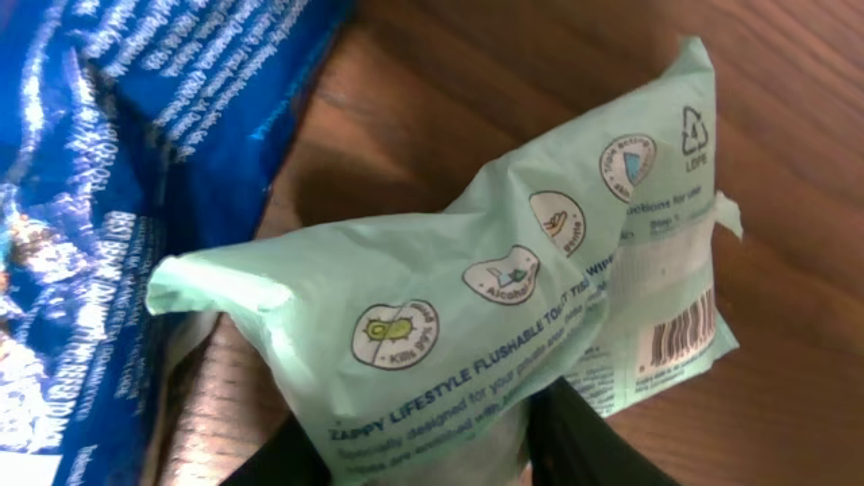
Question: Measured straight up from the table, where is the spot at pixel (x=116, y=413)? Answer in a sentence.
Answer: It's 24 mm up.

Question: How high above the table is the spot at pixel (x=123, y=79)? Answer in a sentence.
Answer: Its height is 32 mm.

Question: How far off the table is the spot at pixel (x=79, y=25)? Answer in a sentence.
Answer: Its height is 34 mm.

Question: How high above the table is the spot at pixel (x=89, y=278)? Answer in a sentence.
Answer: It's 29 mm up.

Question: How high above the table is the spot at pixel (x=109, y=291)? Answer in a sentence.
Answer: It's 28 mm up.

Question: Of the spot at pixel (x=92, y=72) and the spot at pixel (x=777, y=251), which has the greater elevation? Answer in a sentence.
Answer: The spot at pixel (x=92, y=72) is higher.

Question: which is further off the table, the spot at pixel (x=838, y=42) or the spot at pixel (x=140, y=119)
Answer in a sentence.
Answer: The spot at pixel (x=140, y=119) is higher.

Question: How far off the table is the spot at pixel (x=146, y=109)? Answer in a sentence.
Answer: Its height is 29 mm.

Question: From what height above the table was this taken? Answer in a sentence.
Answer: The camera is at 98 mm.

